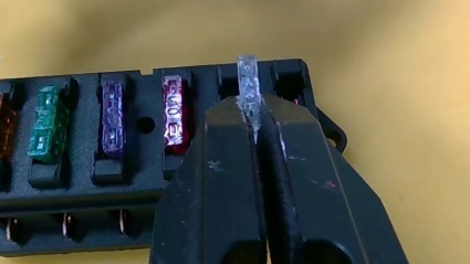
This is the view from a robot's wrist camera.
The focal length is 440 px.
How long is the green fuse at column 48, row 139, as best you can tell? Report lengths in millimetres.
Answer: 21 millimetres
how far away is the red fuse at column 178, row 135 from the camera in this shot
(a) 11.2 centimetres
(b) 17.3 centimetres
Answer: a
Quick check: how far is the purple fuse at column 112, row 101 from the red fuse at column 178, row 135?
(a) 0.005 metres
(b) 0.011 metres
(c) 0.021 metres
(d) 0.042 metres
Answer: c
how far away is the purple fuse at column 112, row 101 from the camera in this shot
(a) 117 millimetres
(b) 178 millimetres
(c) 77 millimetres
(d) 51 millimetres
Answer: a
